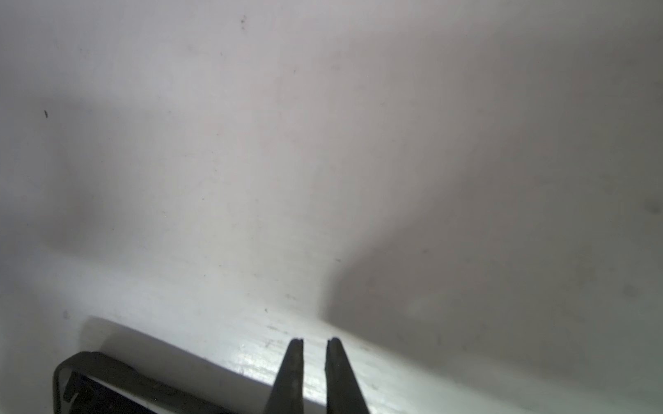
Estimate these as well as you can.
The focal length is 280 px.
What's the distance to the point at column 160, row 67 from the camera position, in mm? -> ~115 mm
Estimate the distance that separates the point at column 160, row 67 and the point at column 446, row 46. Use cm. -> ~12 cm
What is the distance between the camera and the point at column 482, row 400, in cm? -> ~10 cm
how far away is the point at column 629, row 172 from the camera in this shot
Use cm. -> ~9 cm
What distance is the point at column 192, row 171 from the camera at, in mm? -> ~115 mm
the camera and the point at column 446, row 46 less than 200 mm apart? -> yes
